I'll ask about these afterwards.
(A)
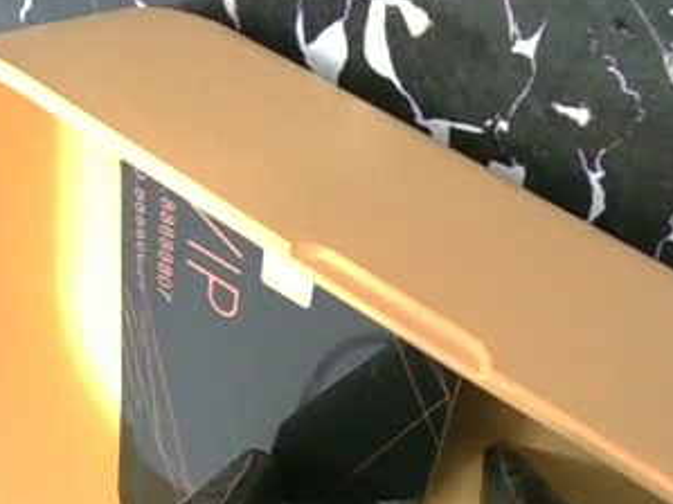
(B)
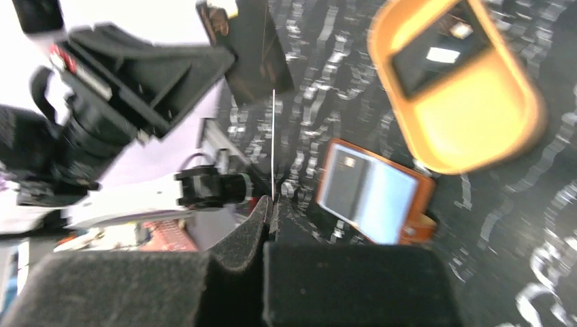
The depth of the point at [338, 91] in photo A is 140 mm.
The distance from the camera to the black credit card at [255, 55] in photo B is 233 mm.
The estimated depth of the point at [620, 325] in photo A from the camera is 104 mm.
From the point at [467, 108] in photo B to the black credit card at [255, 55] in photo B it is 206 mm.
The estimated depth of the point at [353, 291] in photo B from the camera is 31 mm.
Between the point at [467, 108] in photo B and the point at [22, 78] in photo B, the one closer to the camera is the point at [467, 108] in photo B.
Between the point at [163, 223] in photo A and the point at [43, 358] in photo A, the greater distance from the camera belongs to the point at [43, 358] in photo A.
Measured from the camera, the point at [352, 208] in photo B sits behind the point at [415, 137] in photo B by 96 mm.
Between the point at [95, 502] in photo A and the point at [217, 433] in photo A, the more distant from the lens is the point at [95, 502] in photo A.
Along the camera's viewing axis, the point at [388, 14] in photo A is 141 mm out.
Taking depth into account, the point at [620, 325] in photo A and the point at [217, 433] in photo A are 74 mm apart.
